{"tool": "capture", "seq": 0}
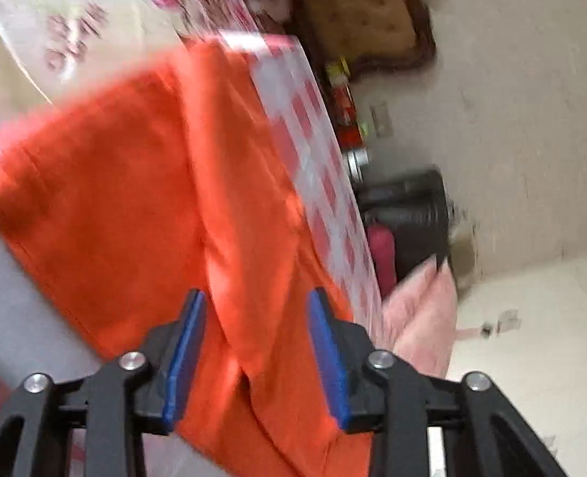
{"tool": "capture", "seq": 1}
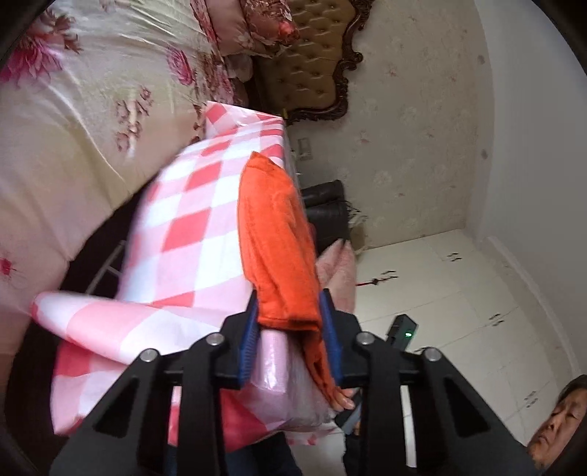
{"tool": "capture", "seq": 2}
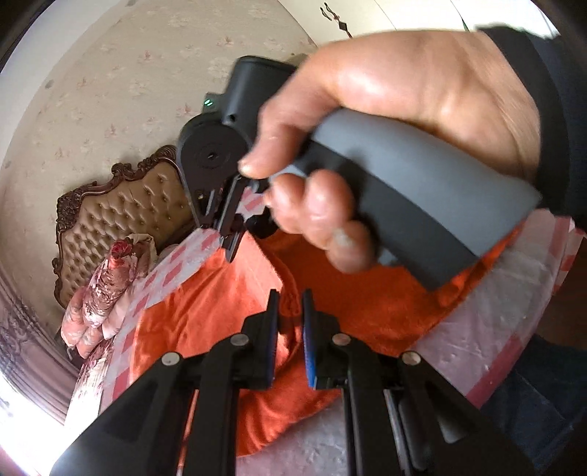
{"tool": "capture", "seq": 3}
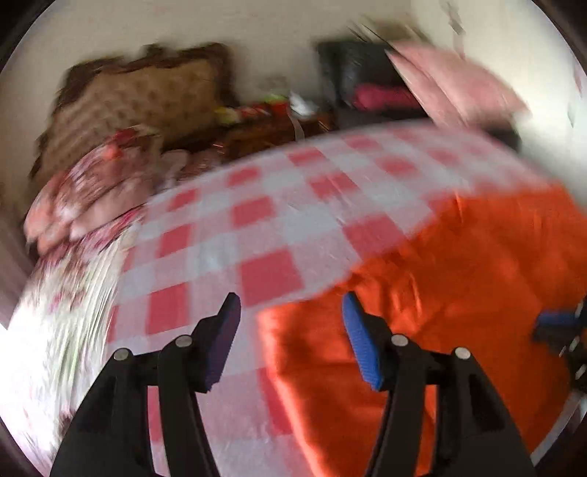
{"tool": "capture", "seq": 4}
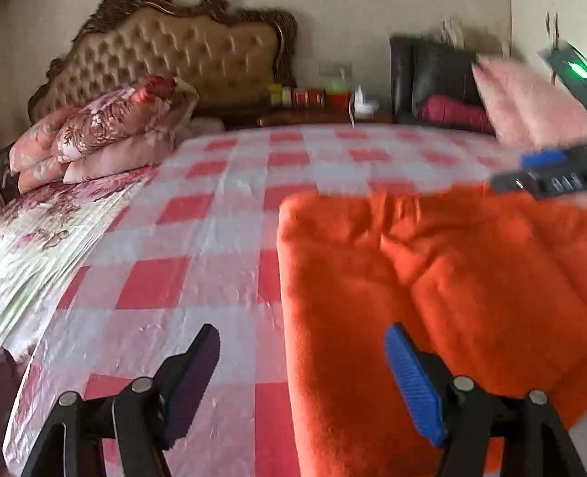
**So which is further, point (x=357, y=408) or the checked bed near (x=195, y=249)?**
The checked bed near (x=195, y=249) is the farther one.

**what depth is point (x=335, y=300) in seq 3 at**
Maybe 0.5 feet.

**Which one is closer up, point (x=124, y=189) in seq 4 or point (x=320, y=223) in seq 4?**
Point (x=320, y=223) in seq 4 is nearer the lens.

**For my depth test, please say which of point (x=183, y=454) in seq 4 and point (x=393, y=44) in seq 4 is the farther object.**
Point (x=393, y=44) in seq 4, I'd say.

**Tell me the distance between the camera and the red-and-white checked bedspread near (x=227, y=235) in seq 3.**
Roughly 0.9 feet from the viewpoint.

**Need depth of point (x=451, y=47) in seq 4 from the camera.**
About 3.0 feet from the camera.

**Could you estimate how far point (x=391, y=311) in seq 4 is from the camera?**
Approximately 0.5 feet.

